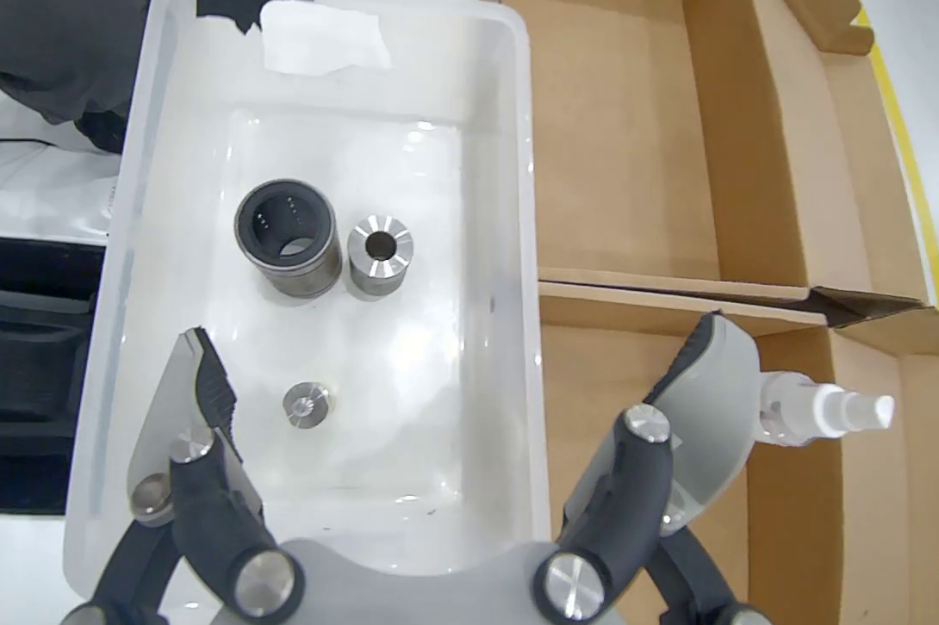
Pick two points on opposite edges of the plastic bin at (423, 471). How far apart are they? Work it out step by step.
Physical span ≈ 19.3 cm
Edge pixels: (101, 285), (535, 266)
Span in the image = √((535 - 101)² + (285 - 266)²) = 434 px
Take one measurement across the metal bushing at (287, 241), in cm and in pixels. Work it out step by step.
Physical span ≈ 4.9 cm
Edge pixels: (259, 268), (328, 203)
Span in the image = √((328 - 259)² + (268 - 203)²) = 95 px
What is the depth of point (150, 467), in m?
0.086
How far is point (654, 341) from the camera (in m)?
0.307
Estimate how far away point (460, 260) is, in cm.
30.0
